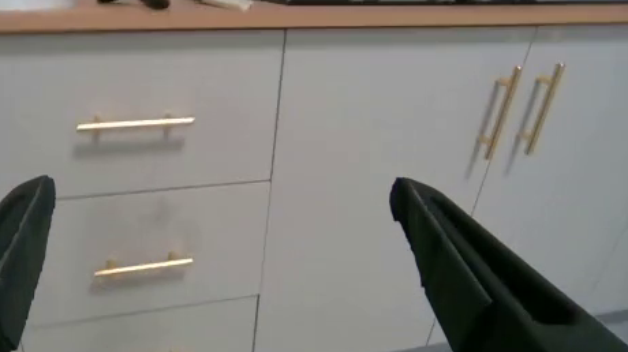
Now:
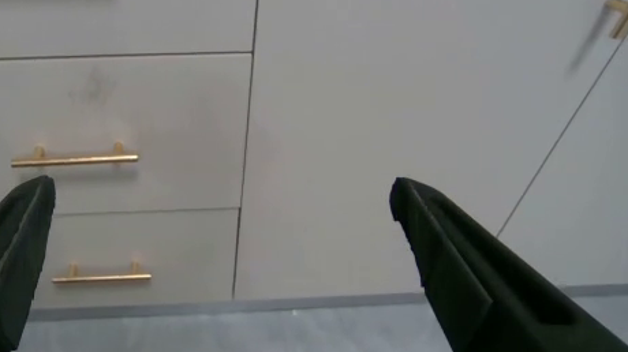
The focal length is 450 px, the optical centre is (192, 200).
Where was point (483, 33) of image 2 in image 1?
[412, 160]
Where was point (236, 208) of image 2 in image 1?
[256, 295]
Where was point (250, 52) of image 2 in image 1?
[269, 180]
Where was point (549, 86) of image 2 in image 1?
[455, 189]
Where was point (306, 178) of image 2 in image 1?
[307, 266]
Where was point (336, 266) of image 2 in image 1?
[330, 338]
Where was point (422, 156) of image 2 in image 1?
[384, 242]
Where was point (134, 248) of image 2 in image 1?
[173, 340]
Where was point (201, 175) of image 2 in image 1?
[232, 271]
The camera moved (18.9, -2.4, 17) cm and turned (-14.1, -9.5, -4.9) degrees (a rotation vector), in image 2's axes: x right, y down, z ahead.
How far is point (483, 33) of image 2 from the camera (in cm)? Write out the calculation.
Same point in image 1: (412, 160)
Lens distortion: small
Corrected for the turn = (412, 160) rotated by (14.1, 9.5, 4.9) degrees = (537, 59)
Shift in x = 537 - 483 = 54 px
Pixels from centre = 537 - 192 = 345 px
Depth = (focal length * move right - pixels from centre * move ahead) / shift = (450 * 18.9 - 345 * 17) / 54 = (8505 - 5865) / 54 = 2640 / 54 = 48.9 cm
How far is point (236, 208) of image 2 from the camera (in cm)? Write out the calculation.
Same point in image 1: (256, 295)
Lens distortion: small
Corrected for the turn = (256, 295) rotated by (14.1, 9.5, 4.9) degrees = (329, 193)
Shift in x = 329 - 236 = 93 px
Pixels from centre = 329 - 192 = 137 px
Depth = (focal length * move right - pixels from centre * move ahead) / shift = (450 * 18.9 - 137 * 17) / 93 = (8505 - 2329) / 93 = 6176 / 93 = 66.4 cm
